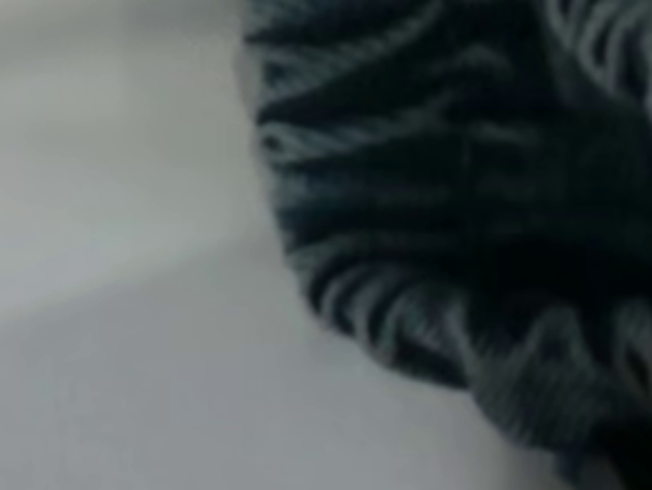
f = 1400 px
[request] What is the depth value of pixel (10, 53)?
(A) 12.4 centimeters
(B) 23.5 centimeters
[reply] (A)
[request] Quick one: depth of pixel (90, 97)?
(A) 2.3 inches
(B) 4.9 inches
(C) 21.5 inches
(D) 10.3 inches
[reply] (B)
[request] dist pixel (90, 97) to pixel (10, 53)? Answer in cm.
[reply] 0.8 centimeters.
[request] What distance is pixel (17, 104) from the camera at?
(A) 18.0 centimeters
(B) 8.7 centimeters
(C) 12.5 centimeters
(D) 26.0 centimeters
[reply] (C)
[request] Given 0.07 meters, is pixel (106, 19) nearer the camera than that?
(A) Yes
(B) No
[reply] (B)
